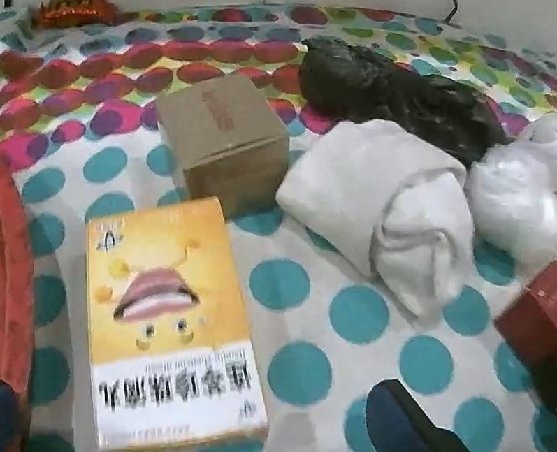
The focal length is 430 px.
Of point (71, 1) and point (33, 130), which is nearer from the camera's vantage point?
point (33, 130)

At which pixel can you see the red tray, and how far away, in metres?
(6, 221), 0.136 metres

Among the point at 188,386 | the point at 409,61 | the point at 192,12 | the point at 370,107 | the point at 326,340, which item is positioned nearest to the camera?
the point at 188,386

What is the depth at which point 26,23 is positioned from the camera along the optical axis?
11.35 inches

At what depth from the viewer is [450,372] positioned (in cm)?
15.7

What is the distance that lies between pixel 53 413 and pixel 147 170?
0.123 meters

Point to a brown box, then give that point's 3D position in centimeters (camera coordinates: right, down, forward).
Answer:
[223,140], at (-2.0, -3.2, 16.0)

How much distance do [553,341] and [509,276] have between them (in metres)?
0.049

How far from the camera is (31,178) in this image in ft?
0.655

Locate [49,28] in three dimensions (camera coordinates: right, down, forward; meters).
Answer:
(-0.183, -0.172, 0.298)

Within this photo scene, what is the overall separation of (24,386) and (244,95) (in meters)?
0.139

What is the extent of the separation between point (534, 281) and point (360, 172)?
0.083 metres

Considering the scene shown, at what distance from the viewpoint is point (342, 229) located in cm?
16.3

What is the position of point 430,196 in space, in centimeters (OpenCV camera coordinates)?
(5.5, -1.1, 14.9)

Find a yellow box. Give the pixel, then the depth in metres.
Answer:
[170, 339], 0.125 metres

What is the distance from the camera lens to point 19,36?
0.274 m

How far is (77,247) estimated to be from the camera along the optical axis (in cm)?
17.6

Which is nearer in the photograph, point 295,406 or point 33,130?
point 295,406

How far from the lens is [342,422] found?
0.467ft

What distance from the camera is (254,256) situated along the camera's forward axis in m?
0.181
